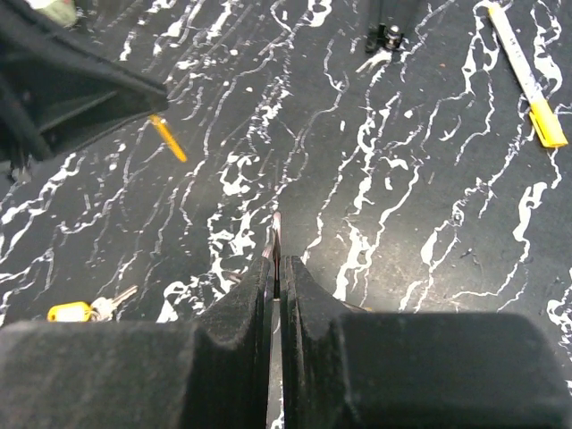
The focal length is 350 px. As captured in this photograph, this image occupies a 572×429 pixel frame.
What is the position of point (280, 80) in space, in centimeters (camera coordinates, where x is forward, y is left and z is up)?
(34.7, 0.6, 13.5)

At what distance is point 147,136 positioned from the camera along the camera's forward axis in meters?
0.36

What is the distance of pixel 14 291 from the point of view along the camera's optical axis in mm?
356

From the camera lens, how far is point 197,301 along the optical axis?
1.038ft

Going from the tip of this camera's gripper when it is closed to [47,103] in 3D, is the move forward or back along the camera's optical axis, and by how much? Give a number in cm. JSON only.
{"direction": "forward", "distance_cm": 3.9}

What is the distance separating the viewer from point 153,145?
35.9cm

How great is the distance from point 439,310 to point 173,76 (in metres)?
0.34

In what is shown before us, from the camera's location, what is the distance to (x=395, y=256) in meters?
0.29

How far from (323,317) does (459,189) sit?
0.26 m

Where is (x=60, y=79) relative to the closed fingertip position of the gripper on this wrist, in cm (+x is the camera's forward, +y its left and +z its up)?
(3.3, 11.1, 9.0)

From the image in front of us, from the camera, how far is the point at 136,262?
13.23 inches

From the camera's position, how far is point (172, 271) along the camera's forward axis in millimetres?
327

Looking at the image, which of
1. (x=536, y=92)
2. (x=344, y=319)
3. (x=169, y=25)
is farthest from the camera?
(x=169, y=25)

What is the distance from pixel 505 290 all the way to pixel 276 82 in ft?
0.90

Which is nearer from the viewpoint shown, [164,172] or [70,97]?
[70,97]

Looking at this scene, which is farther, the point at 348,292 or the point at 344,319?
the point at 348,292

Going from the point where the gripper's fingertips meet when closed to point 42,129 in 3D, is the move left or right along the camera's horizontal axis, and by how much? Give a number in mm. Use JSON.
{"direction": "left", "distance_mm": 123}

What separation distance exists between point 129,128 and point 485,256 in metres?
0.36

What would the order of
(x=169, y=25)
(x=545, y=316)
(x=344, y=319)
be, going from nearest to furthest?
(x=344, y=319)
(x=545, y=316)
(x=169, y=25)

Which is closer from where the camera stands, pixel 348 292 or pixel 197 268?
pixel 348 292

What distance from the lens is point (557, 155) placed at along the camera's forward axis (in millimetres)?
284

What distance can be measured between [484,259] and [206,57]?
12.96 inches

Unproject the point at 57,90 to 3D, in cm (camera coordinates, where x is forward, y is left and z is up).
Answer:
(18.6, 12.3, 6.8)

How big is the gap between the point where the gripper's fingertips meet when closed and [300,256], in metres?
0.16

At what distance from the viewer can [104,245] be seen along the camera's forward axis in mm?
347

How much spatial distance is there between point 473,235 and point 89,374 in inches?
11.98

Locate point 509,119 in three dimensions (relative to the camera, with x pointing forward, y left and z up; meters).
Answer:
(0.297, -0.191, 0.084)
